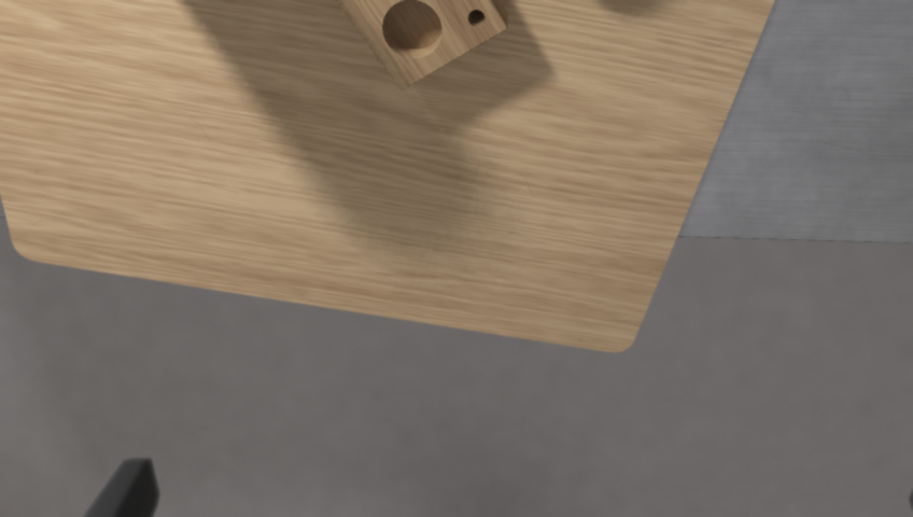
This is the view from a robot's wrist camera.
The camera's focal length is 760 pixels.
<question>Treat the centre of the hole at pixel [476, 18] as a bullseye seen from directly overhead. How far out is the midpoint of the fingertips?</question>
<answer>About 5.1 cm</answer>
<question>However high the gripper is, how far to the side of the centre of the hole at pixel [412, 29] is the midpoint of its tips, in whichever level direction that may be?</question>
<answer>About 7.5 cm</answer>
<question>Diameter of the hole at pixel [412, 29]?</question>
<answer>About 3.1 cm</answer>
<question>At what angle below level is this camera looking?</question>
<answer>About 53 degrees</answer>
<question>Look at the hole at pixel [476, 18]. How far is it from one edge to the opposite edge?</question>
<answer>About 0.9 cm</answer>
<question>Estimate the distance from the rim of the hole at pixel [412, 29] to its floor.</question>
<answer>About 1.3 cm</answer>
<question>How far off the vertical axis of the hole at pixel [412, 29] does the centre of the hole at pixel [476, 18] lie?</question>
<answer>About 3.4 cm</answer>
